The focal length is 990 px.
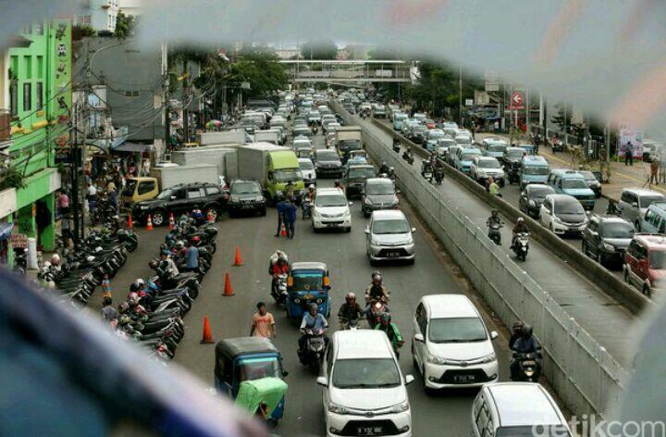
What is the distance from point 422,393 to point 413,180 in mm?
22930

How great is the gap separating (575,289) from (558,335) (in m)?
7.57

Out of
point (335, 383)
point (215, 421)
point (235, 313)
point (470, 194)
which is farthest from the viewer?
point (470, 194)

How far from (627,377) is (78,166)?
2483cm

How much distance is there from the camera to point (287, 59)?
3.16 metres

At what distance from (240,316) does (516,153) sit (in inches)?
1256

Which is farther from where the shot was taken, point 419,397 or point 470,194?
point 470,194

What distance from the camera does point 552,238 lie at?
2803cm

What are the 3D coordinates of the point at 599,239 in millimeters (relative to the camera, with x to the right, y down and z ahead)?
(7080, 552, 26156)

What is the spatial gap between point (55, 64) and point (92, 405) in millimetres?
17656

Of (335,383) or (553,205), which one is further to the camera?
(553,205)

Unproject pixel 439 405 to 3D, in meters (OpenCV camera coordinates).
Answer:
(1.60, 2.79, 14.78)

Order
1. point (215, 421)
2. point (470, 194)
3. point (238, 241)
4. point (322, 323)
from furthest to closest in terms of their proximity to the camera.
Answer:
point (470, 194), point (238, 241), point (322, 323), point (215, 421)

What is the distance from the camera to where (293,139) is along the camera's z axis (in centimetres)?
6425

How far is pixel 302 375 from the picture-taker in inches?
644

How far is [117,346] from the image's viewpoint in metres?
0.85

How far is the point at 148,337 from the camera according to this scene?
1698 centimetres

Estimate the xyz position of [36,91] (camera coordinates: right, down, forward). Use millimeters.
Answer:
(-4985, -2139, 16578)

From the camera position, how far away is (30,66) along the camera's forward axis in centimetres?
1323

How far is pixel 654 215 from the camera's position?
89.9 ft

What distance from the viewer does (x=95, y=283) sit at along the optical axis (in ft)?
74.8

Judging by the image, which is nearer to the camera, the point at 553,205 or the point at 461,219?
the point at 461,219

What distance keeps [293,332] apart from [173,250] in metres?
7.17
